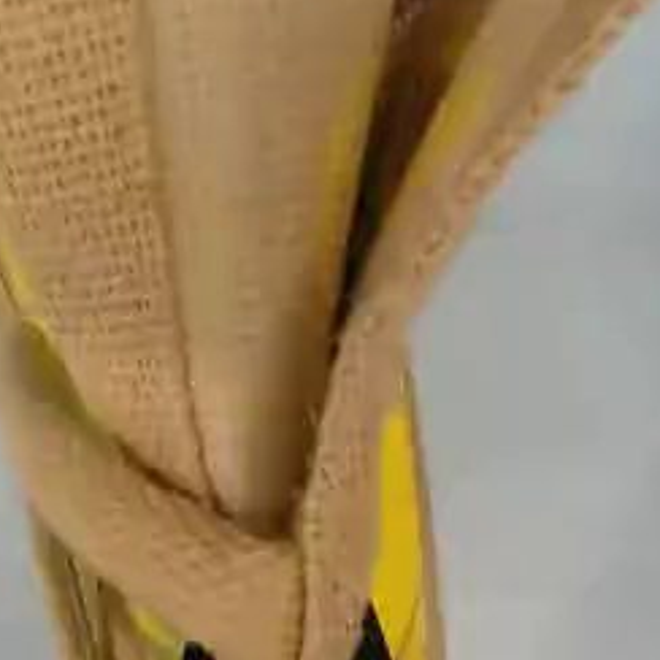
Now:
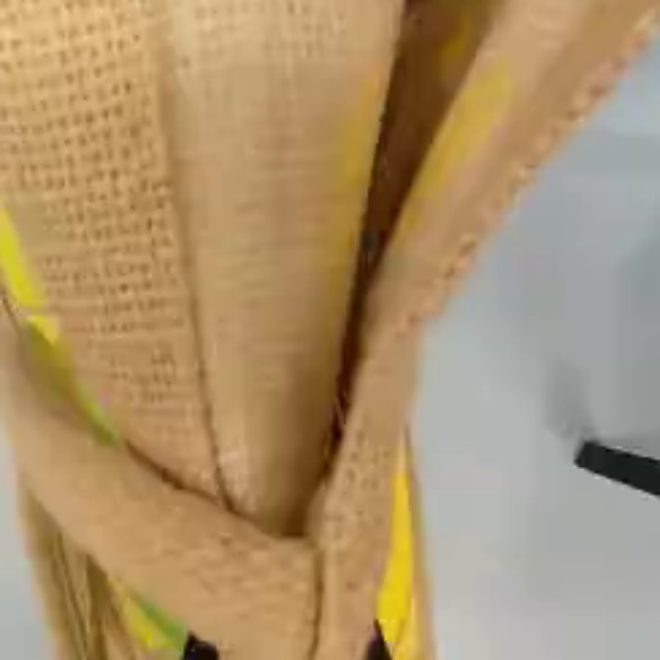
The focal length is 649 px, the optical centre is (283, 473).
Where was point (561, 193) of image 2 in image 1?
out of view
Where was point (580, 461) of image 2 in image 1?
out of view
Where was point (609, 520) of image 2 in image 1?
out of view
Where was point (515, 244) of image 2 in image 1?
out of view
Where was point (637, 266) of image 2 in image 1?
out of view
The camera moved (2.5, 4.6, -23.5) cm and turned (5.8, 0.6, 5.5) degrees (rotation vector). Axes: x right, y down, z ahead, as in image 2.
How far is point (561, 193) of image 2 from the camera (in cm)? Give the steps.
Same point in image 1: out of view, so can't triangulate
Depth ≈ 76.9 cm
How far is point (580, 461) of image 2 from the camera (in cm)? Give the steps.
Same point in image 1: out of view, so can't triangulate
Depth ≈ 83.4 cm
